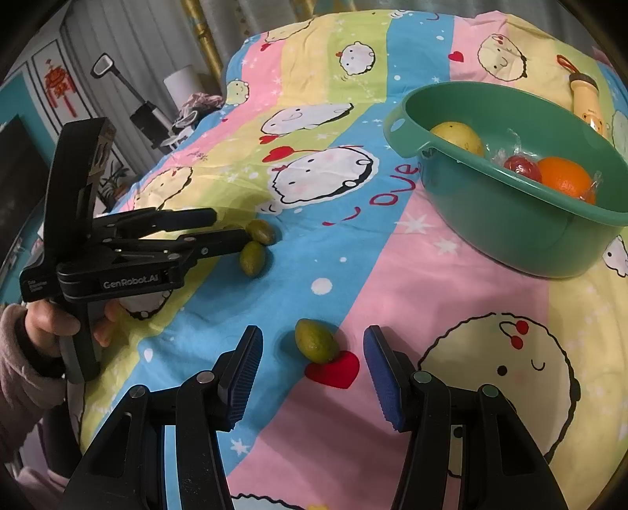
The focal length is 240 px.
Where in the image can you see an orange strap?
[567, 63]

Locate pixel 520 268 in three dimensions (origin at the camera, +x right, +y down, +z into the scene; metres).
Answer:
(0.126, 0.000, 0.106)

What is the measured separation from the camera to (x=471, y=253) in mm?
134

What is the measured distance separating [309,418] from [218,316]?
0.312ft

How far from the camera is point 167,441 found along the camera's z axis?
0.343 ft

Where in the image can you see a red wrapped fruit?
(522,168)

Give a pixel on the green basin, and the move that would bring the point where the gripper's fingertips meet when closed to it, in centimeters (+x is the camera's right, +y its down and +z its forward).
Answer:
(510, 232), offset (10.1, -5.5, -3.7)

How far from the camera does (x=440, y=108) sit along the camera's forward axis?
16.8cm

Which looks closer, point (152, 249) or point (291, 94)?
point (152, 249)

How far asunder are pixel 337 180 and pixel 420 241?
10.5cm

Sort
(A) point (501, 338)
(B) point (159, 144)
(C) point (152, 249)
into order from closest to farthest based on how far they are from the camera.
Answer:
(A) point (501, 338)
(C) point (152, 249)
(B) point (159, 144)

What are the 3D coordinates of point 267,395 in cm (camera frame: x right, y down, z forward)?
(-2.3, 6.7, 11.4)

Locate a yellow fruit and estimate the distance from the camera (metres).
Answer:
[457,137], 0.141 metres

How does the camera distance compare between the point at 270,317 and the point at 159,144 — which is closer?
the point at 270,317

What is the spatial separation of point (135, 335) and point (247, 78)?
614mm

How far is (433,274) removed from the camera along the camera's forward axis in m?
0.135

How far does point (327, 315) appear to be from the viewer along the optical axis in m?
0.139

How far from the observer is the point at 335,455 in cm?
8.7

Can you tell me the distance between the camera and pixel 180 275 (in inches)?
4.76

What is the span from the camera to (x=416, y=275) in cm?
13.8

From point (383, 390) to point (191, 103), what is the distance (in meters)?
0.877
